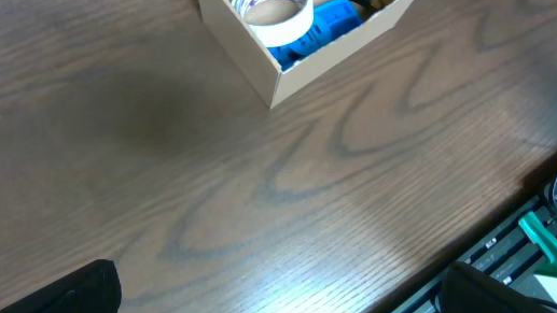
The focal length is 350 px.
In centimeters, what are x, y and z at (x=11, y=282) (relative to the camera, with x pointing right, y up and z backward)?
(-25.8, -12.1, -33.4)

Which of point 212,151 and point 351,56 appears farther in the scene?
point 351,56

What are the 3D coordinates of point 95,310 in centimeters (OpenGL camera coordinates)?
(-4.4, -3.7, -8.4)

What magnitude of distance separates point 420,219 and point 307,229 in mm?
128

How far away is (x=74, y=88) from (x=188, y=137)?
134mm

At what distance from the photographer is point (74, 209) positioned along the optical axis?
35.3 cm

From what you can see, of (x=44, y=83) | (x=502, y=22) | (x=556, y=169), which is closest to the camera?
(x=44, y=83)

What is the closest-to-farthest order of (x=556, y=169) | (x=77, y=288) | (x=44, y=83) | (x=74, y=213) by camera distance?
(x=77, y=288) → (x=74, y=213) → (x=44, y=83) → (x=556, y=169)

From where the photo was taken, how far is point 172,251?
354 mm

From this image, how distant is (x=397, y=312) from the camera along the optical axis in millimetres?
349

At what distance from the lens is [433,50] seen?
43.2 centimetres

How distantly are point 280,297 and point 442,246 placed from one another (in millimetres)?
186

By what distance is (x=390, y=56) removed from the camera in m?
0.425

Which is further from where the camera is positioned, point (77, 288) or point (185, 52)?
point (185, 52)

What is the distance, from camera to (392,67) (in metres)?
0.422

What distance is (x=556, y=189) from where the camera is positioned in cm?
38.0

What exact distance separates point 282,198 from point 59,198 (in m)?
0.229

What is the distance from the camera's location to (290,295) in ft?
1.172

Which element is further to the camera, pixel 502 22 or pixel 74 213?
pixel 502 22

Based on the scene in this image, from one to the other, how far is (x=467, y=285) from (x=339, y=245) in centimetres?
29.8

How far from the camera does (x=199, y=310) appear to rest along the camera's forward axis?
13.61 inches

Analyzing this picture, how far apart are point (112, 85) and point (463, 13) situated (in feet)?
1.444

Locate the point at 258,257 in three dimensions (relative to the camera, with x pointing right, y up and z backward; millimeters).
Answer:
(-21, -104, -361)
